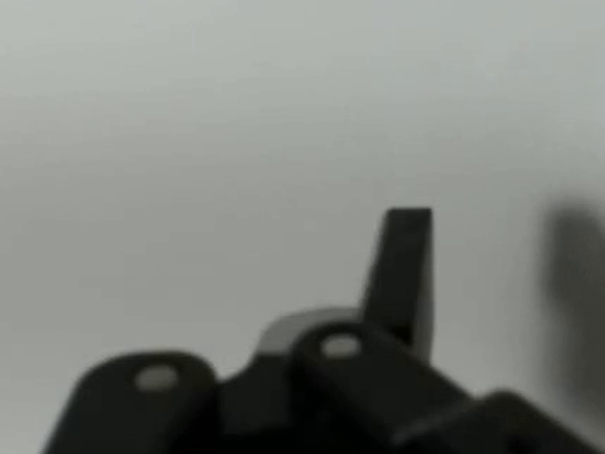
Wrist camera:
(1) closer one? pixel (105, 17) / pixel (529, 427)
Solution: pixel (529, 427)
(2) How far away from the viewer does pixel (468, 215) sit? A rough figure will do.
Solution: 203 mm
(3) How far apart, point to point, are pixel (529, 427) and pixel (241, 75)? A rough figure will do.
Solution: 125 mm
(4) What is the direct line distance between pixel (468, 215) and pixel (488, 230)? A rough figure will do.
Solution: 5 mm
